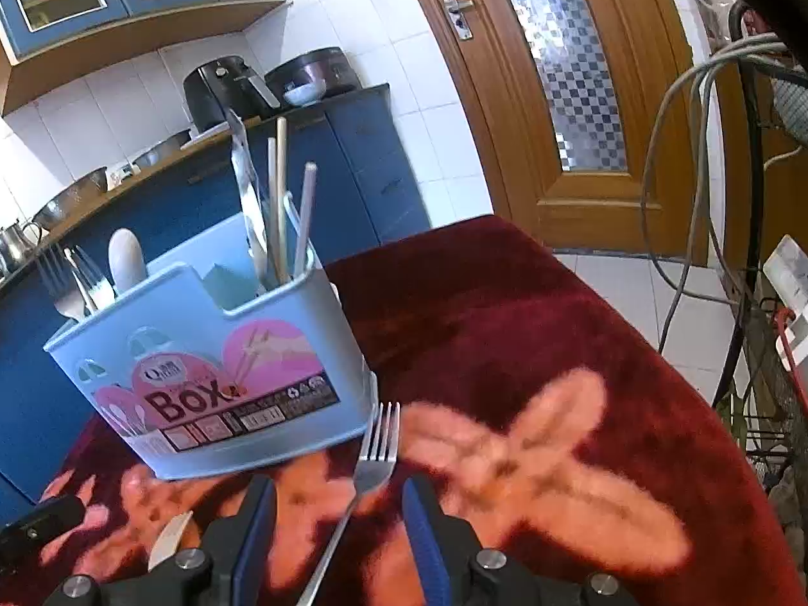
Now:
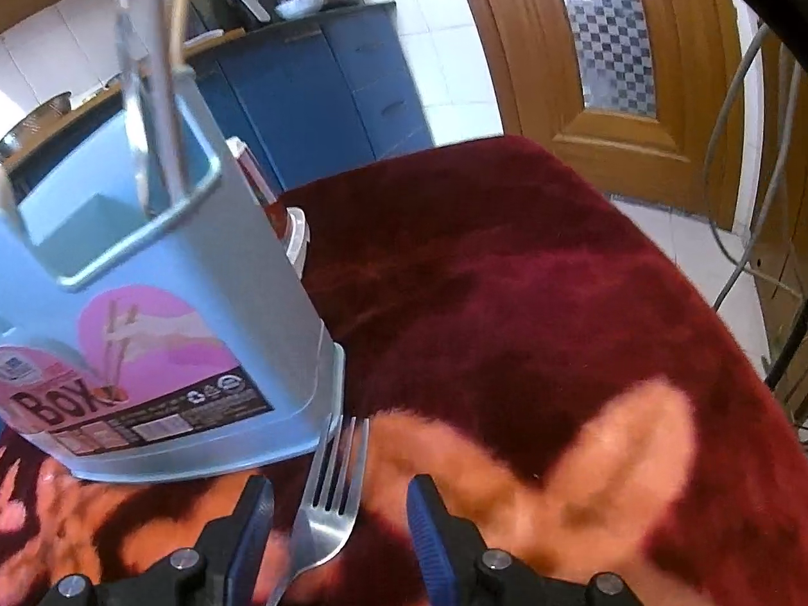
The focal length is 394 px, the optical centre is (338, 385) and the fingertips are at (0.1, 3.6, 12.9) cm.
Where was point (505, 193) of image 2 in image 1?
[483, 264]
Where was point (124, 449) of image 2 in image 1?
[226, 440]
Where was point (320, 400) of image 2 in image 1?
[367, 399]
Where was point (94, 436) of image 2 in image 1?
[204, 430]
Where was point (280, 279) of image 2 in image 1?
[343, 325]
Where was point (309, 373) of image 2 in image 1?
[360, 382]
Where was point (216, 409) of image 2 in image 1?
[304, 402]
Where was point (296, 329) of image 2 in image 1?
[353, 355]
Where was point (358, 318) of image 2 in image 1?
[384, 354]
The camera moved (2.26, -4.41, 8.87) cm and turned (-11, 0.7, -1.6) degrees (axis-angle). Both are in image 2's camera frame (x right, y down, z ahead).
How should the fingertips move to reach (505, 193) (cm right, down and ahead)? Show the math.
Match in image 1: (483, 264)
Lens distortion: too large to triangulate
Depth ≈ 22.9 cm
Right of the camera ≈ 11.5 cm
Down from the camera ≈ -13.1 cm
Offset = (right, down, depth) - fingertips = (11.5, -13.1, 22.9) - (0.1, 3.6, 12.9) = (11.4, -16.7, 10.0) cm
Between the fingers? no
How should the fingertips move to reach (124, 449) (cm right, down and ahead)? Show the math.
Match in image 1: (226, 440)
Lens distortion: too large to triangulate
Depth ≈ 16.2 cm
Right of the camera ≈ -9.9 cm
Down from the camera ≈ 3.0 cm
Offset = (right, down, depth) - fingertips = (-9.9, 3.0, 16.2) - (0.1, 3.6, 12.9) = (-10.0, -0.6, 3.3) cm
Between the fingers? no
